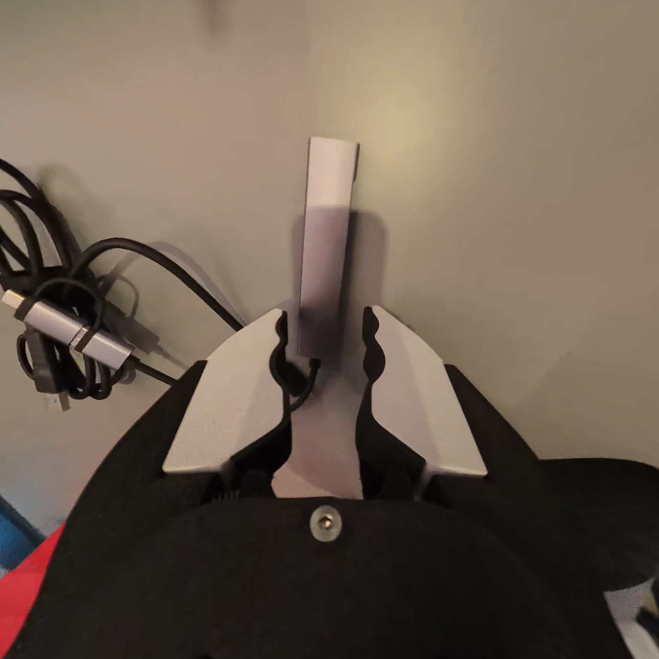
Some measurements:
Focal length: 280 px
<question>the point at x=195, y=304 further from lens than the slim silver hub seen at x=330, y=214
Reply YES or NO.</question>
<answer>YES</answer>
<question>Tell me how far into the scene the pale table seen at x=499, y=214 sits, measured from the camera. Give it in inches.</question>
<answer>5.0</answer>
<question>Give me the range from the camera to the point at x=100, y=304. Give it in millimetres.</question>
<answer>138</answer>
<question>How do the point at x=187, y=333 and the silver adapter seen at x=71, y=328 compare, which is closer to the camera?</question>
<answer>silver adapter seen at x=71, y=328</answer>
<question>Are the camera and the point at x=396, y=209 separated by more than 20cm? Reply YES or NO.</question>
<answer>NO</answer>
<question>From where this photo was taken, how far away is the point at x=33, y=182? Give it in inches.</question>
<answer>5.6</answer>
